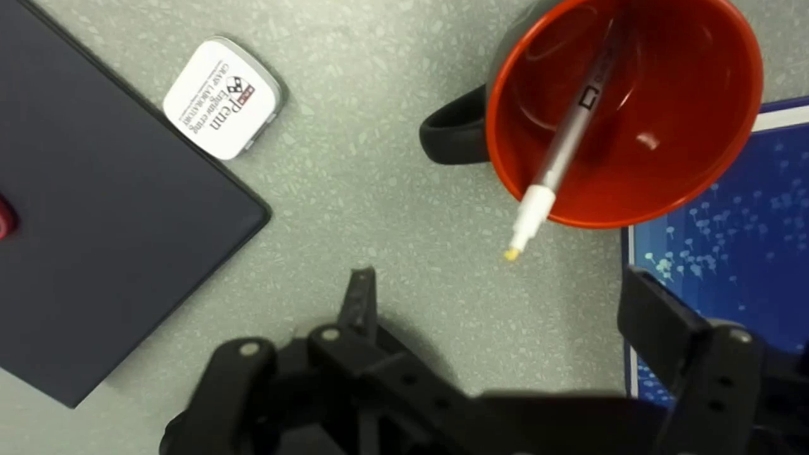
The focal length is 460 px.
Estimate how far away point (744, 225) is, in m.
0.23
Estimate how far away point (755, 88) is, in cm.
14.4
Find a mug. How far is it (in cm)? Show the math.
Pixel: (667, 134)
Opposite edges: (433, 114), (756, 114)
Span in pixels = 756 - 433 = 323 px
Real span ≈ 11.8 cm
Distance = focal length × real span / span in pixels = 460 × 11.8 / 323 = 16.8 cm
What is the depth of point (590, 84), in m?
0.19
